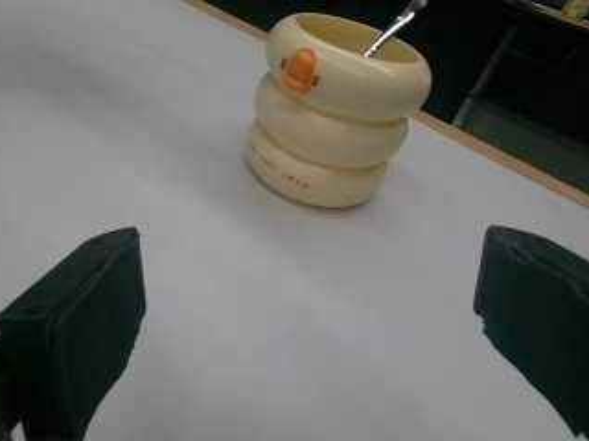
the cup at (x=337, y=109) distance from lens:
221 mm
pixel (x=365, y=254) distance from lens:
250 mm
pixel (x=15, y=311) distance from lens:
57 mm
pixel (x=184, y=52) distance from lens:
421 mm
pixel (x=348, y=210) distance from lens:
281 mm
